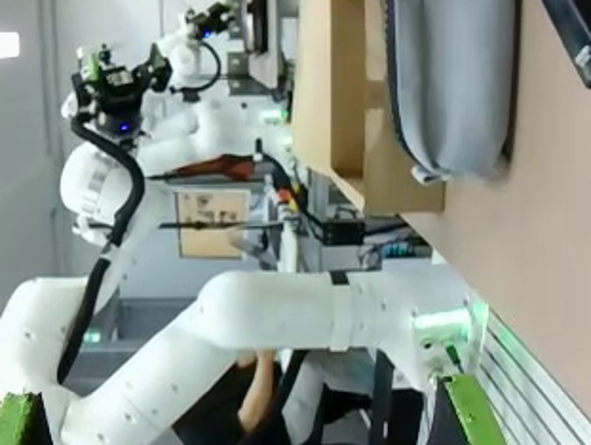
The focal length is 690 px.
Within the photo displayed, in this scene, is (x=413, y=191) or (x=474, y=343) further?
(x=474, y=343)

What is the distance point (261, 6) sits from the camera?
246.9 centimetres

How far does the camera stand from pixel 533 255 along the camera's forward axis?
0.501 m

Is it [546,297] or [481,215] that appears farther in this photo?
[481,215]

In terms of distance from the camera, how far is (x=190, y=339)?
0.928m

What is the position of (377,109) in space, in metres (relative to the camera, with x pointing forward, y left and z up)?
(0.666, -0.081, 0.109)

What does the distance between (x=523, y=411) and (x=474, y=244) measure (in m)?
0.300

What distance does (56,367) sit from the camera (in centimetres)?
98.5

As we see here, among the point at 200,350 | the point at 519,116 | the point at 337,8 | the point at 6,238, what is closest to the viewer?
the point at 519,116

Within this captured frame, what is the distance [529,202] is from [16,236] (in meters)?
4.816

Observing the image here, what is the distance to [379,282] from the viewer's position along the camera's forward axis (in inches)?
38.07

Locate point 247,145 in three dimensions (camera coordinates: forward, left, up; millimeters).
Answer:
(2603, 177, 291)

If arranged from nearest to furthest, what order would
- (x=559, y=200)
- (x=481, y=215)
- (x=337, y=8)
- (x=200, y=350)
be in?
(x=559, y=200) → (x=481, y=215) → (x=337, y=8) → (x=200, y=350)

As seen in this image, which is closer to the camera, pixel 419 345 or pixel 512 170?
pixel 512 170

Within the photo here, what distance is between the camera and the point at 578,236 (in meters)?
0.433

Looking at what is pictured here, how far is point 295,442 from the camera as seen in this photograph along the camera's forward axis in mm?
3021

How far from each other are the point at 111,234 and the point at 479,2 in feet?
2.445

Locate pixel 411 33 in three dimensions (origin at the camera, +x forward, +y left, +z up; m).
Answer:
(0.509, -0.090, 0.142)

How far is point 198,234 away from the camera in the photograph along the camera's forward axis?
10.815 feet

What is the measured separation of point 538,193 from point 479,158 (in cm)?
5.8

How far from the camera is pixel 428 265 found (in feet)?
3.279

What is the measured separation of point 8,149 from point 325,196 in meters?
3.009

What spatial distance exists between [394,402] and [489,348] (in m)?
1.535
